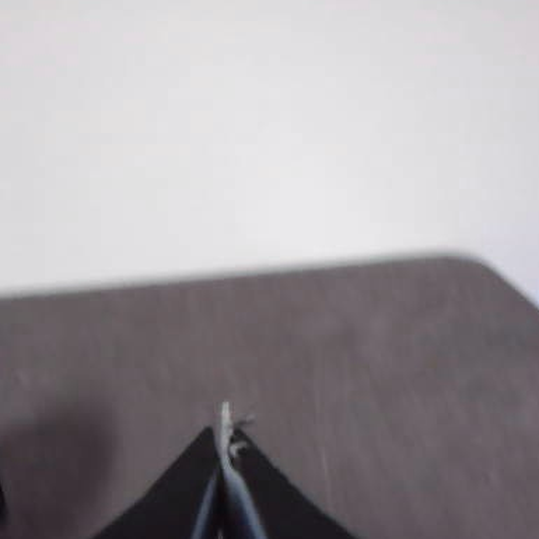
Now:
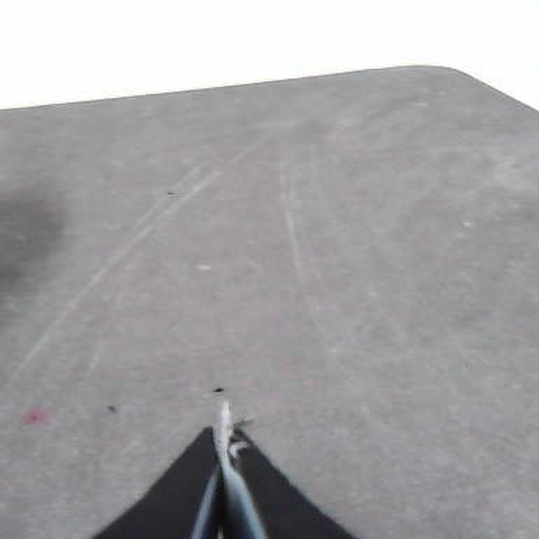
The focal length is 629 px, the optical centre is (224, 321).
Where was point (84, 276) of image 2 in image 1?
hidden
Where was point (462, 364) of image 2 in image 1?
out of view
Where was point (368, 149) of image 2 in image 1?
[398, 370]
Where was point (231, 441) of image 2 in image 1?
on the gripper
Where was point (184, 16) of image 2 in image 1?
[229, 215]
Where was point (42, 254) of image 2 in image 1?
[91, 492]
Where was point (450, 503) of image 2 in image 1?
out of view
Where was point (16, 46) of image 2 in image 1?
[75, 238]
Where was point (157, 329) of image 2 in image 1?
out of view
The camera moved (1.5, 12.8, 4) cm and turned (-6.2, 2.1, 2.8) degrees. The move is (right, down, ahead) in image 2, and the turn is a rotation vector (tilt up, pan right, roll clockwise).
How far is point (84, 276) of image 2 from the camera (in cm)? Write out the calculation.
Match in image 1: hidden, so can't triangulate
Depth by eye ≈ 40.8 cm
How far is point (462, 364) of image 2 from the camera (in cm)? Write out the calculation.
Match in image 1: out of view, so can't triangulate
Depth by eye ≈ 31.8 cm
